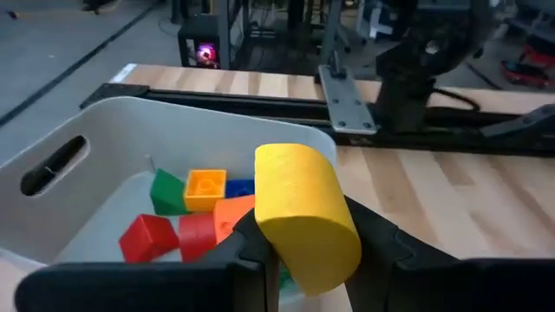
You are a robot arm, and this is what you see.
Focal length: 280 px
(1) Identify whichever of the yellow block at [301, 211] and the blue block at [239, 187] lies farther from the camera.
A) the yellow block
B) the blue block
Solution: B
(2) Would the yellow block at [301, 211] go between two walls 1 centimetre apart?
A) No
B) Yes
Solution: A
(3) How far does the orange block at [231, 208] lie from the point of view of this shot?
A) 21 centimetres
B) 13 centimetres
C) 7 centimetres
Solution: A
(4) Please estimate the real-world length of the yellow block at [301, 211], taking its longest visible dimension.
A) 3 centimetres
B) 17 centimetres
C) 9 centimetres
D) 5 centimetres
Solution: D
